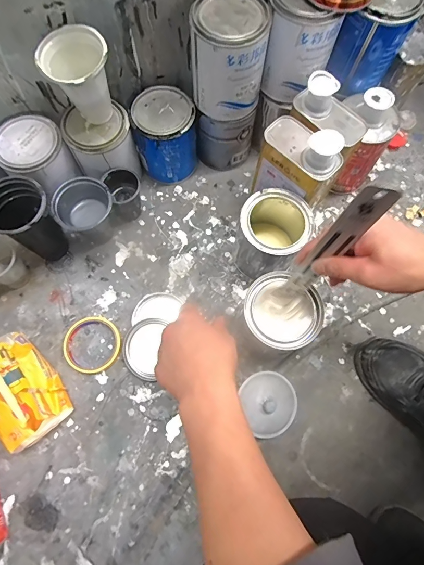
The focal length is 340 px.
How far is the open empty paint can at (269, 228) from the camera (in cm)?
56.7
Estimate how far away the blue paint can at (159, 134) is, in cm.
62.0
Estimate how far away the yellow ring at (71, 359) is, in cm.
56.1
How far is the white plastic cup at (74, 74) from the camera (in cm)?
49.7
